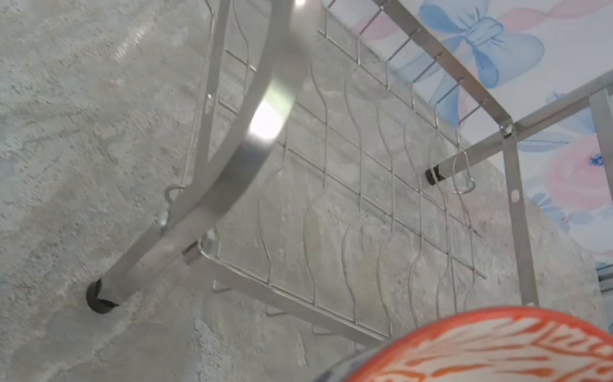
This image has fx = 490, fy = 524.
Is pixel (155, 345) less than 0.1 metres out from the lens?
no
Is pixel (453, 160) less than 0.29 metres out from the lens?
no
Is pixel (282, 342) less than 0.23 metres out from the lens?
no
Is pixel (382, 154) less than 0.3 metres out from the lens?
no
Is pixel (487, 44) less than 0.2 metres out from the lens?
no
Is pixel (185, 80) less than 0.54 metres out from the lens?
yes
